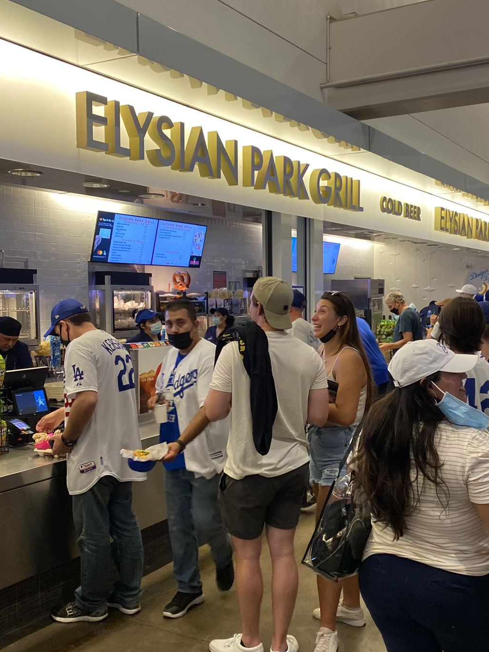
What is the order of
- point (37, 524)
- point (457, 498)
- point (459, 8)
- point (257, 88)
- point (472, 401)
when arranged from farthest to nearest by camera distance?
1. point (459, 8)
2. point (257, 88)
3. point (37, 524)
4. point (472, 401)
5. point (457, 498)

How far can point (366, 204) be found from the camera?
7.01 metres

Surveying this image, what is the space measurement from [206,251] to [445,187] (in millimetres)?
3295

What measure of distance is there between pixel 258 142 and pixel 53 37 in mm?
2133

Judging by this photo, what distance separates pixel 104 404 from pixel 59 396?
0.91 meters

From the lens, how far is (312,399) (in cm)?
291

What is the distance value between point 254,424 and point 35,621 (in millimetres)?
1717

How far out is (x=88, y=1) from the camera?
3.36 m

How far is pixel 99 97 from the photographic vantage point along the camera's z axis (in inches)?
155

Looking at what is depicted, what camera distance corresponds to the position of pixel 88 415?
325cm

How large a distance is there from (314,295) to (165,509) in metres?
3.42

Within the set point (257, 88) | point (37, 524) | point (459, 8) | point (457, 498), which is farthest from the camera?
point (459, 8)

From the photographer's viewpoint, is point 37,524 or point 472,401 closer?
point 472,401

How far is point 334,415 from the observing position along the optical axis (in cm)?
304

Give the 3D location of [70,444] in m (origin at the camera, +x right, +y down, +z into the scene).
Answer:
(-0.84, 0.58, 3.28)

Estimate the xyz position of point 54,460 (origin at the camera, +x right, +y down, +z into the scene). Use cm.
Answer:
(-97, 69, 346)

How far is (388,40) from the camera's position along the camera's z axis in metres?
6.38

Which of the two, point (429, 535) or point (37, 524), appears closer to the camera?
point (429, 535)

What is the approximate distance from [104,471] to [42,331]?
3193 millimetres

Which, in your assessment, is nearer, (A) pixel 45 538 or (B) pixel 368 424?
(B) pixel 368 424

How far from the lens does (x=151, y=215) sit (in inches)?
256

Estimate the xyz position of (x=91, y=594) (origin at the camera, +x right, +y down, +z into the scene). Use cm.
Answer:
(-77, 136, 339)

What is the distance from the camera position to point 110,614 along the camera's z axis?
11.5 feet
